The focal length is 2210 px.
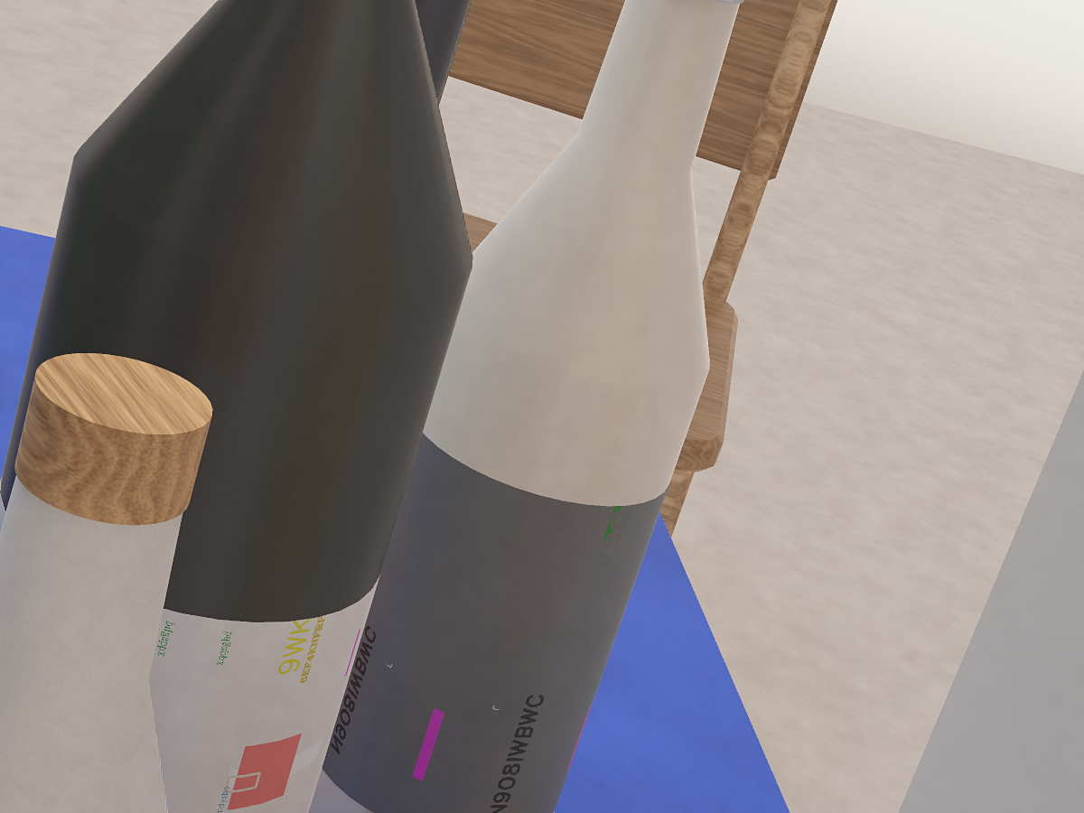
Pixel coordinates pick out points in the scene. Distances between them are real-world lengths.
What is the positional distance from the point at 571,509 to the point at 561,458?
15 mm

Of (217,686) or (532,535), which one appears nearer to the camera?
(217,686)

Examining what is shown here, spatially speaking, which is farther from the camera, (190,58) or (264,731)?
(264,731)

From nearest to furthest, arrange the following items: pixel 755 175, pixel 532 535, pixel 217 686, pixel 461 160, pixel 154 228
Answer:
pixel 154 228, pixel 217 686, pixel 532 535, pixel 755 175, pixel 461 160

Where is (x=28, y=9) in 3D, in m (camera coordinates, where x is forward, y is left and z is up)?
(4.111, 0.953, 0.737)

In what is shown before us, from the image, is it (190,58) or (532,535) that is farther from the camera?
(532,535)

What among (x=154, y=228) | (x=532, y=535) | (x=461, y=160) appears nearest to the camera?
(x=154, y=228)

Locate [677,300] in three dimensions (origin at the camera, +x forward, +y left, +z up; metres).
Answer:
(0.586, -0.036, 0.028)

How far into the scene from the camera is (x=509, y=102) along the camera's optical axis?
14.861 ft

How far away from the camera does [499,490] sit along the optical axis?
0.588 m

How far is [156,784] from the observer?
39.8 cm

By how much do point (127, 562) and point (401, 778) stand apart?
266 mm

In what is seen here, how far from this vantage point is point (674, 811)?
75.7 centimetres

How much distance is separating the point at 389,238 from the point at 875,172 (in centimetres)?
456.4

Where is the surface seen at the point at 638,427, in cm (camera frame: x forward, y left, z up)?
(58.6, -2.5, -0.6)

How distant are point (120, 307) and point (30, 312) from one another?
556 millimetres

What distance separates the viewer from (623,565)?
0.611 metres

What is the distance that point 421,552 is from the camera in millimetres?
604

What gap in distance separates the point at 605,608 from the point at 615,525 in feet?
0.094

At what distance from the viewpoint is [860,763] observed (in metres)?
2.382

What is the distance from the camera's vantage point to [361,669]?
62.5cm

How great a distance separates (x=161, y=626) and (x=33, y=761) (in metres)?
0.091

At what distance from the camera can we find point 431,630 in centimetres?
60.7
